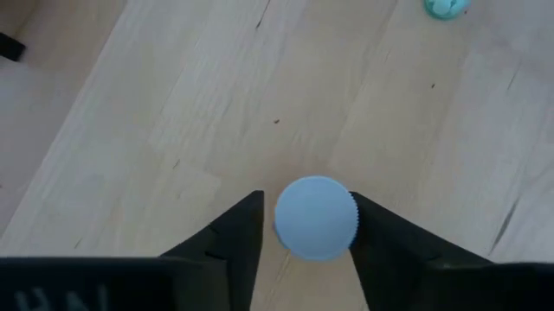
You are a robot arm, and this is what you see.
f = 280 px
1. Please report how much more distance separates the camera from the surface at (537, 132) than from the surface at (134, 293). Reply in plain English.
11.2 cm, approximately.
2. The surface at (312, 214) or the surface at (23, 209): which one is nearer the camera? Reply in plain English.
The surface at (312, 214), it seems.
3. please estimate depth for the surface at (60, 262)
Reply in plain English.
About 3.6 cm.
